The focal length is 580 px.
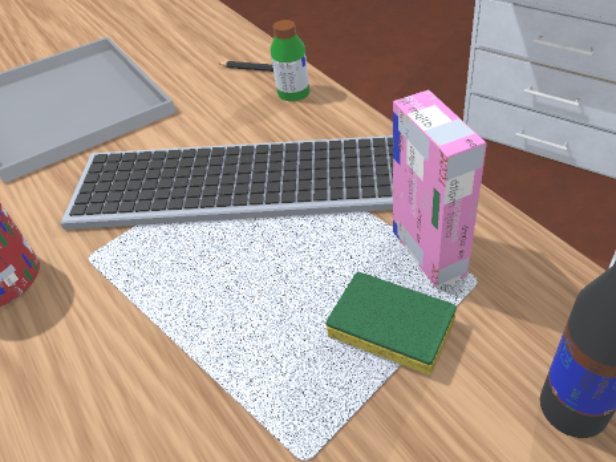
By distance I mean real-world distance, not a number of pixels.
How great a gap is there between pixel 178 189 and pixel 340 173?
0.197m

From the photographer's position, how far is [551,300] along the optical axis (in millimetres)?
562

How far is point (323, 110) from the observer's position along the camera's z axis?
834mm

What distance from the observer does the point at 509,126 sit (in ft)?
5.967

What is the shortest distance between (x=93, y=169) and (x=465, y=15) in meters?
2.223

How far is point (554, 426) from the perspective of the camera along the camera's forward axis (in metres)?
0.473

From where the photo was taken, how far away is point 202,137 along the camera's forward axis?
817 millimetres

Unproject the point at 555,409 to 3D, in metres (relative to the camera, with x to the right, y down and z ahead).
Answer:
(0.206, 0.149, 0.459)

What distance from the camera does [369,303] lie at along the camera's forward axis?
0.555 meters

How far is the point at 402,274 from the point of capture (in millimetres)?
606

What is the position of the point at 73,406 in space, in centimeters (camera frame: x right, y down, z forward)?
(-20.9, 15.9, 54.8)

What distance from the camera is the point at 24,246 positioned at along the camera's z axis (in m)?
0.641

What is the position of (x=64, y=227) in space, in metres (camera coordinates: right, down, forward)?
(-0.281, -0.004, 0.709)

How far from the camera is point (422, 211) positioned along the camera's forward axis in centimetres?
54.9
